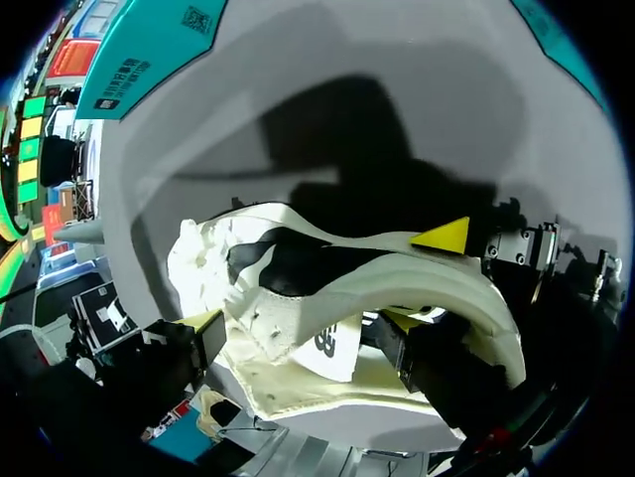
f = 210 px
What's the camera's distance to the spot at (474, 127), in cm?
In this image, the depth of the spot at (474, 127) is roughly 10 centimeters.
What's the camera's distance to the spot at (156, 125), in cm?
In this image, the depth of the spot at (156, 125) is roughly 23 centimeters.
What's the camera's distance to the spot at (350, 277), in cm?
In this image, the depth of the spot at (350, 277) is roughly 9 centimeters.
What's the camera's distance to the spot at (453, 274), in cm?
In this image, the depth of the spot at (453, 274) is roughly 8 centimeters.
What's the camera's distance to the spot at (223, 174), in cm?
In this image, the depth of the spot at (223, 174) is roughly 19 centimeters.
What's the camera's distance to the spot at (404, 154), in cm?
In this image, the depth of the spot at (404, 154) is roughly 13 centimeters.
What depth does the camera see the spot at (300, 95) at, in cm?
The spot at (300, 95) appears at a camera distance of 15 centimeters.
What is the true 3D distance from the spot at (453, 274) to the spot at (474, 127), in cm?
The vector from the spot at (453, 274) to the spot at (474, 127) has a length of 12 centimeters.
